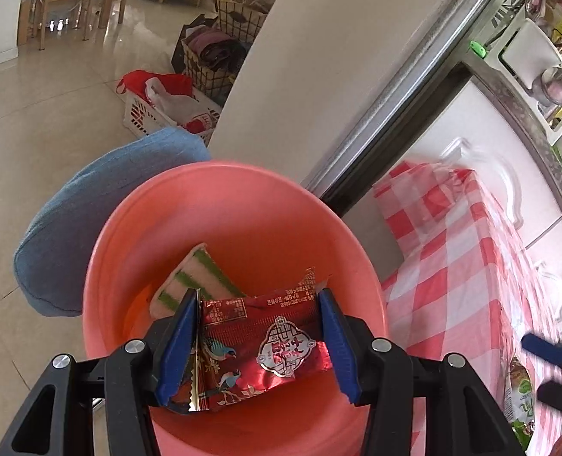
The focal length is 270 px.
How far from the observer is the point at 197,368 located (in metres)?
0.093

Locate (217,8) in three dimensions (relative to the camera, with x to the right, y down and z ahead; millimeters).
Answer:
(-256, -962, 836)

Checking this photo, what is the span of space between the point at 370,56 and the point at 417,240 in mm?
426

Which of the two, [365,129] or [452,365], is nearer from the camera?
[452,365]

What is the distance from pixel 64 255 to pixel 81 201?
4.6 cm

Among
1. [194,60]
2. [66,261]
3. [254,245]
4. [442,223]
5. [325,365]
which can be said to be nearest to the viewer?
[325,365]

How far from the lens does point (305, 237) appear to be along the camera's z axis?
24.5 centimetres

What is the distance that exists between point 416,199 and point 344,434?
1.747 feet

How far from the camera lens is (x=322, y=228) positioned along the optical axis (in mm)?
233

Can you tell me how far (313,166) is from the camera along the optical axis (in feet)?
1.142

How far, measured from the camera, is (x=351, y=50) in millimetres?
261

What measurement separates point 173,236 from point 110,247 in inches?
4.02

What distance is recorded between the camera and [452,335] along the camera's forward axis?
198 mm

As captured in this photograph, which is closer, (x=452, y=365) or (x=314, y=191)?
(x=452, y=365)

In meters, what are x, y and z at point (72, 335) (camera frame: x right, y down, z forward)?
(-0.510, 0.269, 0.465)

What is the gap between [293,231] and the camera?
24.6 centimetres

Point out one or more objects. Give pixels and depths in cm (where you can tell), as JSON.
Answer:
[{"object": "red snack wrapper", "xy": [260, 339], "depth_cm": 10.2}, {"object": "green-and-white striped packet", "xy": [191, 279], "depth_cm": 24.7}, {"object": "blue cushion", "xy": [88, 218], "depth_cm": 16.6}, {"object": "tiled floor", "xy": [2, 158]}, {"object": "pink plastic bin", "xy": [140, 218], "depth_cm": 15.8}]

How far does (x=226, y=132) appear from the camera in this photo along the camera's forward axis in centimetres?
46.2
